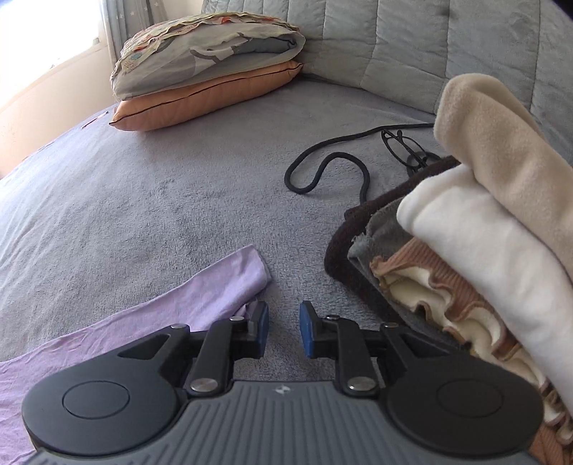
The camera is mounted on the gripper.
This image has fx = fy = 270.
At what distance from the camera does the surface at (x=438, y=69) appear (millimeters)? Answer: 285
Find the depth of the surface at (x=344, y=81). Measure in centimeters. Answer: 43.3
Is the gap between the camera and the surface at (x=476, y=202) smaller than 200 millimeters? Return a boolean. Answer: True
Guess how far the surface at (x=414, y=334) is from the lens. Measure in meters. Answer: 0.079
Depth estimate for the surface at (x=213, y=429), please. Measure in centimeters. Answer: 4.2
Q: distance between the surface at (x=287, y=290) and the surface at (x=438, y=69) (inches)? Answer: 15.1
